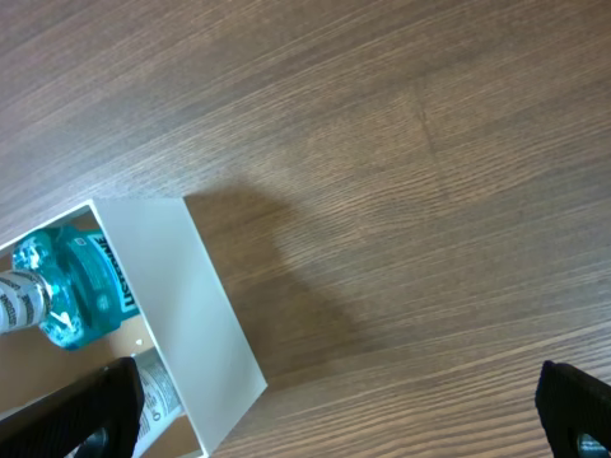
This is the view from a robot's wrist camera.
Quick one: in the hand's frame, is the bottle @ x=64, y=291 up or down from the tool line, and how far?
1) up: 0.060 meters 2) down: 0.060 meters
2) down: 0.060 meters
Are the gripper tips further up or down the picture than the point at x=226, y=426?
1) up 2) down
1) up
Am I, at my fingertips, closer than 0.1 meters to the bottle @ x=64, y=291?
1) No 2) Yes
1) No
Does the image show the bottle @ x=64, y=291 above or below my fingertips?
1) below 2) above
2) above
